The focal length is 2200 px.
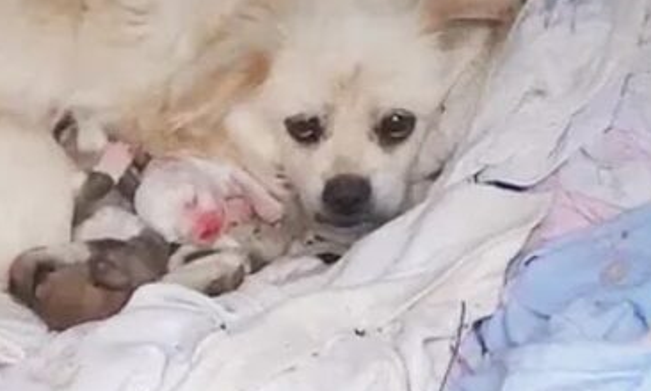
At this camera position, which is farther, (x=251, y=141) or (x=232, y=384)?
(x=251, y=141)

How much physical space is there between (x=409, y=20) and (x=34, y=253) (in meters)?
0.43

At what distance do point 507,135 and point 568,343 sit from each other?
11.0 inches

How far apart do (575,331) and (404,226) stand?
0.70 ft

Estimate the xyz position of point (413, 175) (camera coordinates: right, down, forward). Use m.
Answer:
(0.09, -0.02, 2.20)

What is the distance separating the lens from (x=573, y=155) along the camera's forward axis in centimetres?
201

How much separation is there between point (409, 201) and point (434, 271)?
0.88 feet

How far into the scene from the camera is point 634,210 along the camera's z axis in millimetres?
1968

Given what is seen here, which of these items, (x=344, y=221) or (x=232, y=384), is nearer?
(x=232, y=384)

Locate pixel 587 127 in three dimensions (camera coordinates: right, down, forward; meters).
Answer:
(0.24, -0.06, 2.01)

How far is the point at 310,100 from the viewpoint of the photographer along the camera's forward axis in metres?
2.16

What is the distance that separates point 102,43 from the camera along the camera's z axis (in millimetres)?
2148

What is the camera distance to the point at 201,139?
2.15 metres

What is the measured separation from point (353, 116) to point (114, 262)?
297 millimetres

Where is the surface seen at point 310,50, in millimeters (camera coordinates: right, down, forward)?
(-15, -142, 2148)

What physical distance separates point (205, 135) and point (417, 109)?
211mm

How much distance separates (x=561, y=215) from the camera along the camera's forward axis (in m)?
1.99

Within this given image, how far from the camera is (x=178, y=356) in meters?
1.85

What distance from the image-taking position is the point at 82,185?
6.90 feet

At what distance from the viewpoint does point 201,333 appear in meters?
1.89
